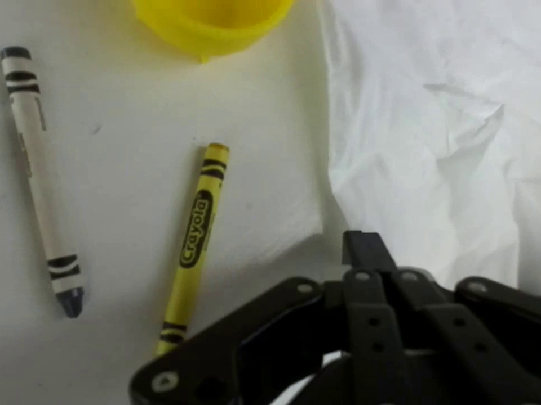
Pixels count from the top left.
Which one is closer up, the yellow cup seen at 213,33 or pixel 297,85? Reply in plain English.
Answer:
Of the yellow cup seen at 213,33 and pixel 297,85, the lower depth value goes to the yellow cup seen at 213,33.
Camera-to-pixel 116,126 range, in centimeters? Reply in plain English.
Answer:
Seen from the camera, pixel 116,126 lies at a depth of 15.4 cm.
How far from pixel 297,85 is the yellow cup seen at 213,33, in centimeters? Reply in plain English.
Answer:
Between the yellow cup seen at 213,33 and pixel 297,85, the distance is 5.8 cm.
